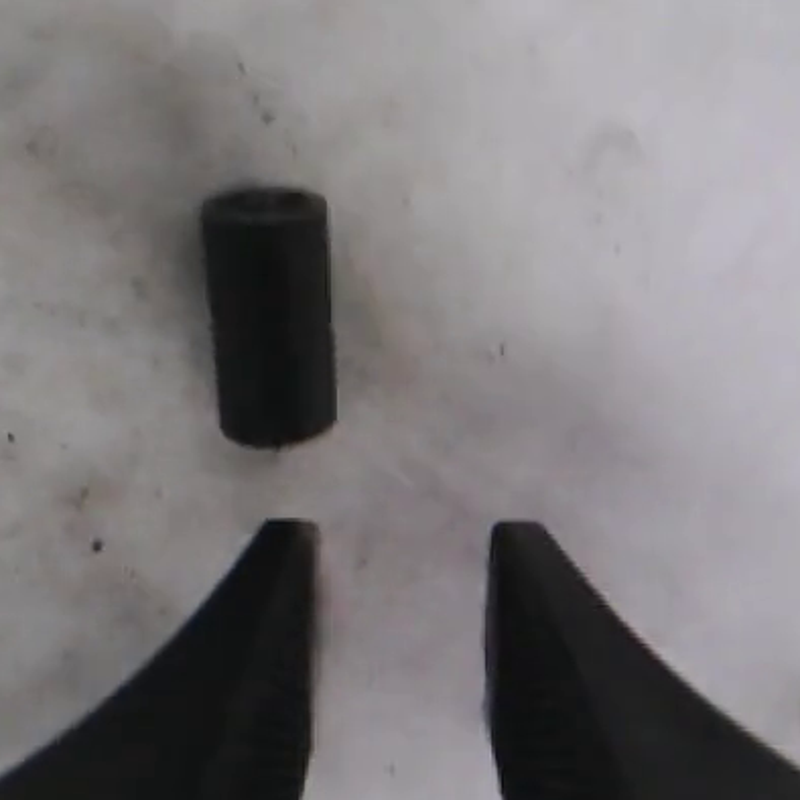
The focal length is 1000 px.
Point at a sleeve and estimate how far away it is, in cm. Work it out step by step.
Pixel: (271, 319)
Edge pixels: (262, 187), (281, 445)
Apparent size = sqrt((281 - 262)**2 + (445 - 187)**2) = 259 px
Physical size ~ 3.8 cm
Depth = focal length * physical size / apparent size = 1000 * 3.8 / 259 = 14.7 cm
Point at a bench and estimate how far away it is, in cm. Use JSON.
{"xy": [709, 173], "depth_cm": 18.9}
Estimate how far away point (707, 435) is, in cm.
20.9
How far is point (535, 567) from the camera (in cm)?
10.1
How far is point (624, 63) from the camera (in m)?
0.173
